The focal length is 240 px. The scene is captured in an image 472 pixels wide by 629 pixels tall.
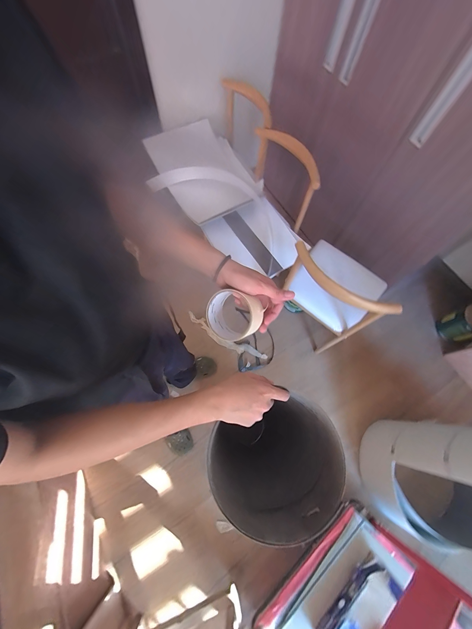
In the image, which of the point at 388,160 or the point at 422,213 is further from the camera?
the point at 422,213

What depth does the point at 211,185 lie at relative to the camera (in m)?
1.225

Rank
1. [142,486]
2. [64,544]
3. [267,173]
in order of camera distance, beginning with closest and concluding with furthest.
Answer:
[64,544] < [142,486] < [267,173]

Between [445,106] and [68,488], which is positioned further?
[68,488]

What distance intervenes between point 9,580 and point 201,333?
3.602 feet

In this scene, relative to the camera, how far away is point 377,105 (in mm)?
918

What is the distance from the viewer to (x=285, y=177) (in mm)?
1604

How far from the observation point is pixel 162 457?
1.188 metres

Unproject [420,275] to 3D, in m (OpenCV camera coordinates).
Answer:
(1.244, -0.266, 1.646)

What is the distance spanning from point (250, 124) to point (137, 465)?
1.774 m

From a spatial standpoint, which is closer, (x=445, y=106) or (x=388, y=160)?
(x=445, y=106)

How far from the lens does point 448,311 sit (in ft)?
4.974

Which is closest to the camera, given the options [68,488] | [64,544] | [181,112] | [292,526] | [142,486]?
[292,526]

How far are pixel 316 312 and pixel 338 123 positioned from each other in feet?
2.819

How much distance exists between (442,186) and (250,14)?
1064 millimetres

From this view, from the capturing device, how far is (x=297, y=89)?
3.847ft

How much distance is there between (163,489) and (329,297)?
1179 millimetres

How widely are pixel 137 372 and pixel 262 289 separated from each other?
29.4 cm

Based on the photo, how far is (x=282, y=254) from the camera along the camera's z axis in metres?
1.123

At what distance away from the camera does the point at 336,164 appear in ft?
4.151

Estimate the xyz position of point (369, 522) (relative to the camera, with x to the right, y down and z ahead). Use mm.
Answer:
(524, 813, 955)

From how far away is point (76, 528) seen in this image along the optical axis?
3.309 ft

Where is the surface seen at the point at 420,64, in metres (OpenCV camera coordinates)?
(0.544, -0.737, 0.719)
